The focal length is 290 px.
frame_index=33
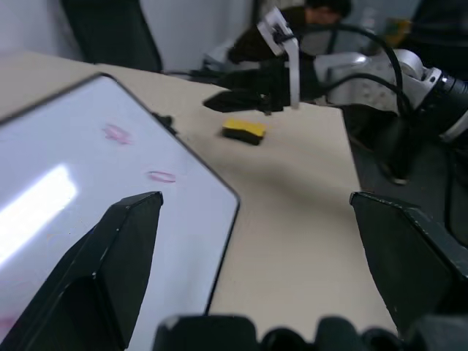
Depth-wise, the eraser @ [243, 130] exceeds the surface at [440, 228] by 401 mm.
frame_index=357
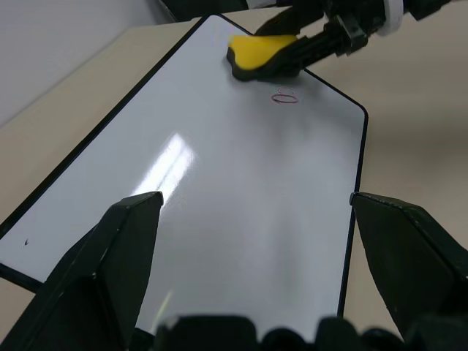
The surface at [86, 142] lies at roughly 150 mm from the camera.
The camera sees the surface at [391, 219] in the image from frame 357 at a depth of 79 mm.
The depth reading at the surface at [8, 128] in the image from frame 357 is 524 mm.
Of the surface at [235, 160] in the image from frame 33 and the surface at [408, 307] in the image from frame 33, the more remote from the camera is the surface at [235, 160] in the image from frame 33.
